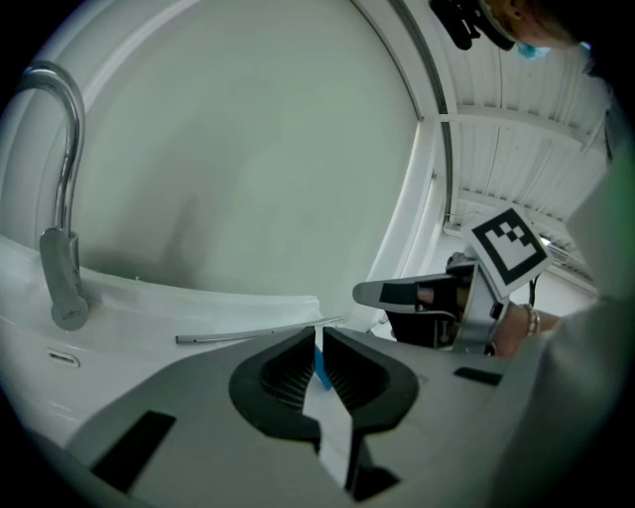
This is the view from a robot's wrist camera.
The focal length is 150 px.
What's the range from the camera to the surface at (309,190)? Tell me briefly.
Estimated at 55 cm.

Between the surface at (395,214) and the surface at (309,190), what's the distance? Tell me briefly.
88 cm

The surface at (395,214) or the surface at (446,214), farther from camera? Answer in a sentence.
The more distant is the surface at (446,214).

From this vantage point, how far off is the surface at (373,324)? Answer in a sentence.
I'd say 110 cm.

